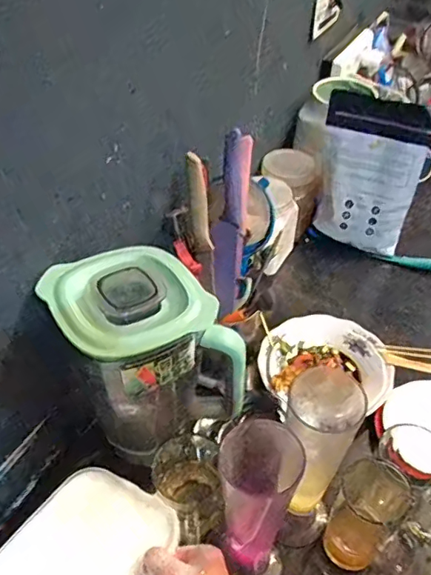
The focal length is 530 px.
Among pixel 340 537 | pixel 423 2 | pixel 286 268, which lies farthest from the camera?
pixel 423 2

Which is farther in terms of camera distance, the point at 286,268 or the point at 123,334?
the point at 286,268

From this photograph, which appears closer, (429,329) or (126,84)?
(126,84)

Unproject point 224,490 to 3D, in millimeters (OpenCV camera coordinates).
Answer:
(9, 232, 584)

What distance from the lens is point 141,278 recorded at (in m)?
0.506

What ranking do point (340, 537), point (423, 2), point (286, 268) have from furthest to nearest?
point (423, 2)
point (286, 268)
point (340, 537)

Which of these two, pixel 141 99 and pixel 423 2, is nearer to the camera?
pixel 141 99

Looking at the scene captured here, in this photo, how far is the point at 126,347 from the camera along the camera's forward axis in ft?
1.509

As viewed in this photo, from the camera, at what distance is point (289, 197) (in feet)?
2.775

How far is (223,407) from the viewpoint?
0.601m

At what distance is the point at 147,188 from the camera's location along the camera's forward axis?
0.628 m

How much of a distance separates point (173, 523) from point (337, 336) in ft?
1.232

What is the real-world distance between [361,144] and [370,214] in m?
0.116

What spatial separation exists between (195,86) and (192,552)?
0.524 meters

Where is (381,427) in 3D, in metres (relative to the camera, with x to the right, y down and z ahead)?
(0.212, 0.179, 0.653)

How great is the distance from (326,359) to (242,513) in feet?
0.858

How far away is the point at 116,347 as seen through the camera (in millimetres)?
457

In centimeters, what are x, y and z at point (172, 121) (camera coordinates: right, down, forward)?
(-4.7, -18.3, 62.5)

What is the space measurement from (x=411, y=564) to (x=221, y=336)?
340 millimetres

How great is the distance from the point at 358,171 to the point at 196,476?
0.542 m

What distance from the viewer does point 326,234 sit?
0.942 m

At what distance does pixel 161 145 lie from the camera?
2.034 ft

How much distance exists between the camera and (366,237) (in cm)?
91.3
